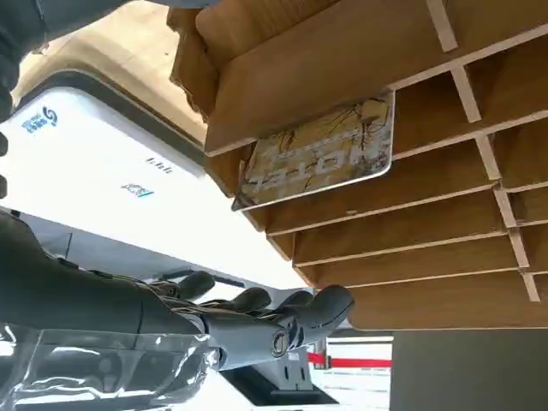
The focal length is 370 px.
**need distance the card at (323, 154) to the surface at (519, 172)**
0.072 m

**From the camera's point of view, which is nearer: the surface at (427, 317) or the card at (323, 154)?**
The card at (323, 154)

**Which is nearer to the camera, would you say: the surface at (518, 253) or the surface at (519, 172)?**
The surface at (519, 172)

**Who's farther from the camera here, the surface at (72, 157) or the surface at (248, 147)?**
The surface at (72, 157)

